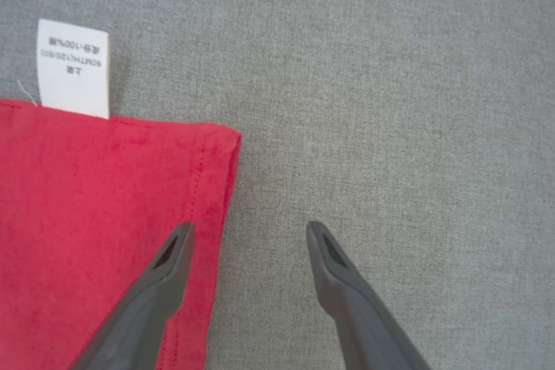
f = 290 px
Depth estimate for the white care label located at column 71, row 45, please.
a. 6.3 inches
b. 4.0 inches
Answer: b
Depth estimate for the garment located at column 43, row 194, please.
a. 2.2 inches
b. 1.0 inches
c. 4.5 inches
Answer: c
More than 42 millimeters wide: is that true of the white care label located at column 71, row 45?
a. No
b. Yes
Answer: a
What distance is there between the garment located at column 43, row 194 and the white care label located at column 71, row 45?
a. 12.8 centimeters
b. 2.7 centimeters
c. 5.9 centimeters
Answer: c
